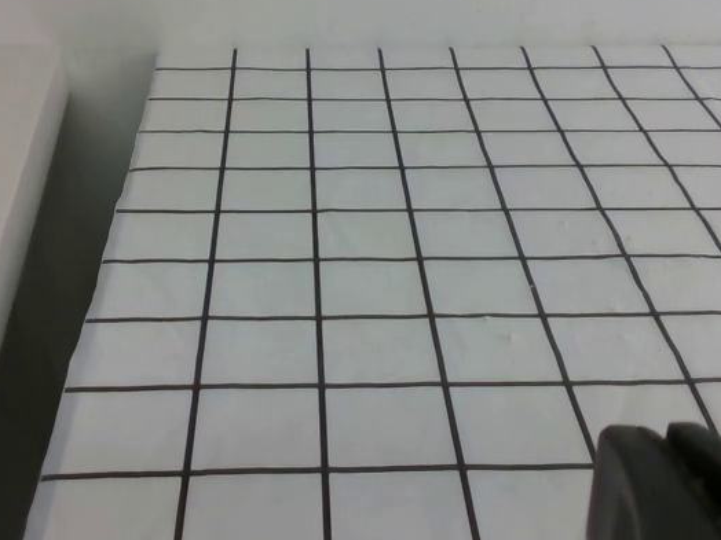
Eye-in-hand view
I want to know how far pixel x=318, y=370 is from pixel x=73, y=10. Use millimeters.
Approximately 356 mm.

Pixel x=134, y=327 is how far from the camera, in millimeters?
Approximately 365 mm.

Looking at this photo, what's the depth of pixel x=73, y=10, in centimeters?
Approximately 56.3 cm.

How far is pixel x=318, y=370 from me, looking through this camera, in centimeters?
Approximately 34.8 cm.

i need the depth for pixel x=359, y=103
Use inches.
Approximately 21.1 in.

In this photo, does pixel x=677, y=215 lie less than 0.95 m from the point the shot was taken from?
Yes.

